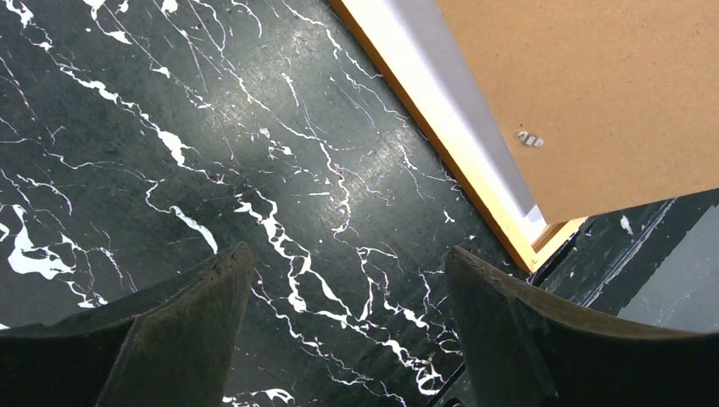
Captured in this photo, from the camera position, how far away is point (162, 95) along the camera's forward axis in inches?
10.42

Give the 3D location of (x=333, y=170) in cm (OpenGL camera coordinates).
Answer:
(-1.6, 3.1, -31.0)

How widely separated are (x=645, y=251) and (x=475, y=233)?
245mm

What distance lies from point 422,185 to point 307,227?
11.2 cm

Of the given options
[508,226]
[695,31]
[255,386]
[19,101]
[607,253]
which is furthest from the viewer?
[607,253]

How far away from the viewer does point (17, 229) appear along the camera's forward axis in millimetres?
252

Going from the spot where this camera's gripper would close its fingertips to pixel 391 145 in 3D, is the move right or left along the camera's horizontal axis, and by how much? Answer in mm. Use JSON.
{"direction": "right", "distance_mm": 36}

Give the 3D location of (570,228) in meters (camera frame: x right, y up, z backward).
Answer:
(0.220, -0.022, -0.368)

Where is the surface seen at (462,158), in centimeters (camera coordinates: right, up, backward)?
(9.7, 4.3, -32.5)

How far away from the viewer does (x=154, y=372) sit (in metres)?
0.078

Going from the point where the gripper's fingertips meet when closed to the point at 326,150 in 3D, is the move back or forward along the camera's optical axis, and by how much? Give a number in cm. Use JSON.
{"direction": "forward", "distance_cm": 15.7}

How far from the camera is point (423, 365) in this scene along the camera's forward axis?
37.0 centimetres

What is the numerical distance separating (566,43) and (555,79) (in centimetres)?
2.5

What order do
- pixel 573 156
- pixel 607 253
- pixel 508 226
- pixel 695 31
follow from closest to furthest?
pixel 695 31 < pixel 573 156 < pixel 508 226 < pixel 607 253

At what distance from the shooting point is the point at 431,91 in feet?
1.053

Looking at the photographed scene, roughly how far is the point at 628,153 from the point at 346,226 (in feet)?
0.741

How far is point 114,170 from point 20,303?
11.5cm

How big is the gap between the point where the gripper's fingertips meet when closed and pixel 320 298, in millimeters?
189

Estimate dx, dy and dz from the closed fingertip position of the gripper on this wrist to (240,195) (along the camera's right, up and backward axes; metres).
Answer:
(-0.087, 0.027, -0.143)

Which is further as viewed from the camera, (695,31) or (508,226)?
(508,226)

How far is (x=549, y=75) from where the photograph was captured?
0.262 meters

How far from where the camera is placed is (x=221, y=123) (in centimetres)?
27.9

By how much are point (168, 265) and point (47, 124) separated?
127mm

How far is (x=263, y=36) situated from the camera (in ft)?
0.911

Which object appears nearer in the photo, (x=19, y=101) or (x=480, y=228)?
(x=19, y=101)

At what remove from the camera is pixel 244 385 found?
1.043 ft

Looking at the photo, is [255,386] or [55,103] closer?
[55,103]
